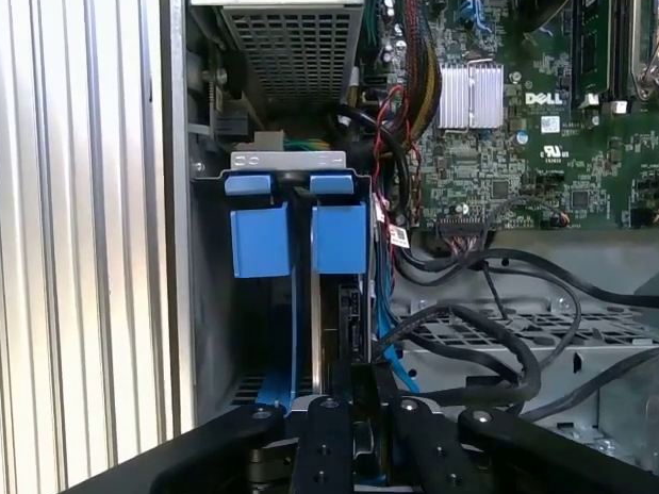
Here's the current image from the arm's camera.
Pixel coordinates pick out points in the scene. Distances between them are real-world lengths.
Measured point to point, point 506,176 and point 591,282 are 107 mm apart.
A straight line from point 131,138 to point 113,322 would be 138 mm long.
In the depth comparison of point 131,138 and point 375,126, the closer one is point 375,126.
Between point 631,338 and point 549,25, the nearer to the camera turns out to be point 631,338.
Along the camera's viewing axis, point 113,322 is 313 mm out.
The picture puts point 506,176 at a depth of 300 mm.
